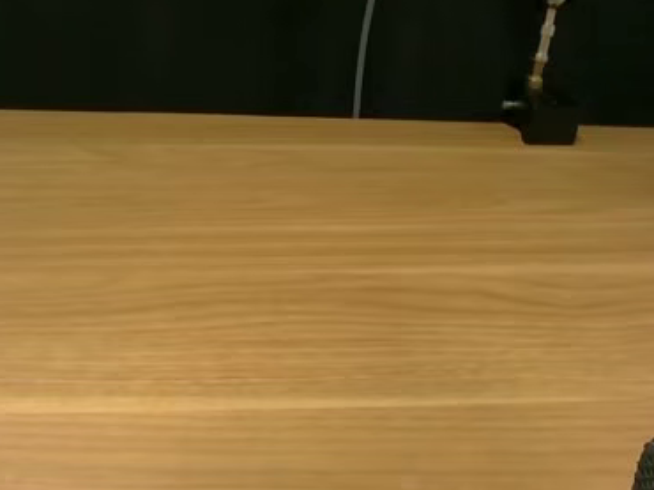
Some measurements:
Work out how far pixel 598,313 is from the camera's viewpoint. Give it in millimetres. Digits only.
391
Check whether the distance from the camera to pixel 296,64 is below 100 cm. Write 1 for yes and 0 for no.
1
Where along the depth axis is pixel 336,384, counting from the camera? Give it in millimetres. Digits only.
325
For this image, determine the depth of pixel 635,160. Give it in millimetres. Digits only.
586
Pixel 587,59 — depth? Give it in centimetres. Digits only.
69.8
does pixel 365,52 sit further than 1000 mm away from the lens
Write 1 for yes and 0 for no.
0
